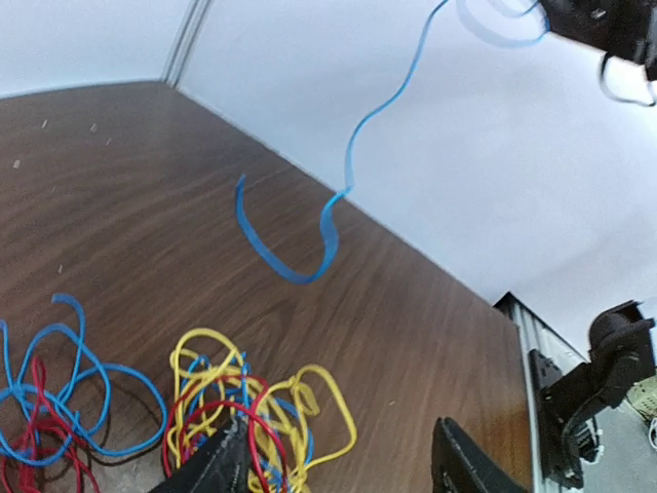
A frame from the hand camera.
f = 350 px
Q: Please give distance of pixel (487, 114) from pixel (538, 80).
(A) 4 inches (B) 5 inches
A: A
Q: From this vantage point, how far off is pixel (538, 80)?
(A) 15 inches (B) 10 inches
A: A
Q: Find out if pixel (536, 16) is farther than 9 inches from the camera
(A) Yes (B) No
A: A
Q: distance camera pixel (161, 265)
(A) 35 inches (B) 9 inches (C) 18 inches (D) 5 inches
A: B
